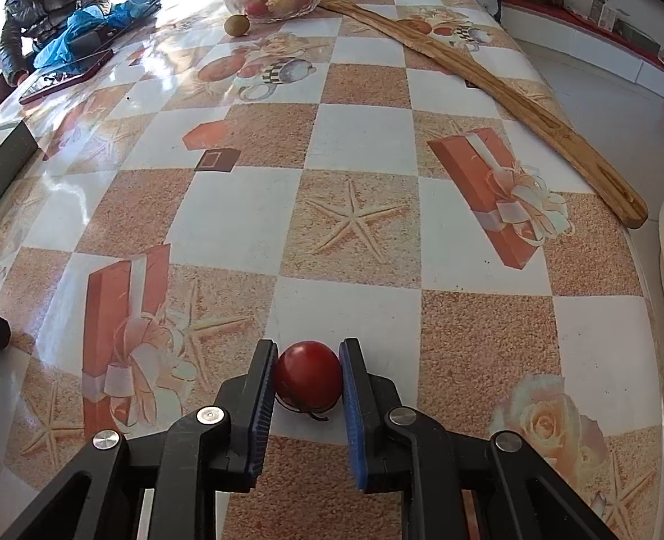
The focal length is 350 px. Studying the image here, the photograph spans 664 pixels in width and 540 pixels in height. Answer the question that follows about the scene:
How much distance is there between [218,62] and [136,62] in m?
0.128

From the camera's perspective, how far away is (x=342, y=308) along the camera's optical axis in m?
0.140

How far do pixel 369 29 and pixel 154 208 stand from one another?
0.908 ft

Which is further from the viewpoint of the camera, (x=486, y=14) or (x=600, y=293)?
(x=486, y=14)

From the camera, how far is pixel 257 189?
17.5 cm

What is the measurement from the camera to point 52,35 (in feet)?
2.560

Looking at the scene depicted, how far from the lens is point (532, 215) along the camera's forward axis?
159 millimetres

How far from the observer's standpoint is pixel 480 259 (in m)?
0.148

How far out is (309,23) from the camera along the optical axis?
30.4 centimetres

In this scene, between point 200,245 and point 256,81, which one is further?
point 256,81

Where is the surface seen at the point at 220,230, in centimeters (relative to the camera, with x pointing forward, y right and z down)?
(16.2, -5.4, -1.9)

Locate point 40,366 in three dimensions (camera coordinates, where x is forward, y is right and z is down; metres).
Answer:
(0.125, -0.146, 0.051)

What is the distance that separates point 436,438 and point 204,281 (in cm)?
11.7

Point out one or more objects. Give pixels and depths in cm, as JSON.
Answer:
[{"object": "long wooden board", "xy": [491, 83], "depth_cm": 20.9}, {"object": "kiwi", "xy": [237, 25], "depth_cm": 28.4}, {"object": "red tomato", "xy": [308, 376], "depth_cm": 10.5}]

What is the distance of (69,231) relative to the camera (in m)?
0.168

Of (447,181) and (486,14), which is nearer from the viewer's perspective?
(447,181)

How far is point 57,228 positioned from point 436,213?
8.94 inches

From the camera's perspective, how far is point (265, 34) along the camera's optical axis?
295mm
